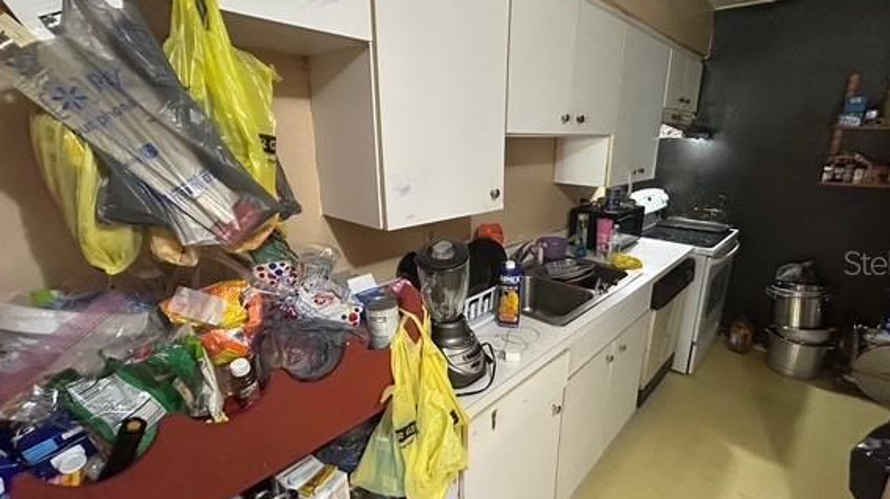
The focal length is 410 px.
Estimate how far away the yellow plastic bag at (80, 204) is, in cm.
56.0
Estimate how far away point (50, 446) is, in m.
0.493
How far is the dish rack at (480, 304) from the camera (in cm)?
139.8
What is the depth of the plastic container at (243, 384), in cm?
63.8
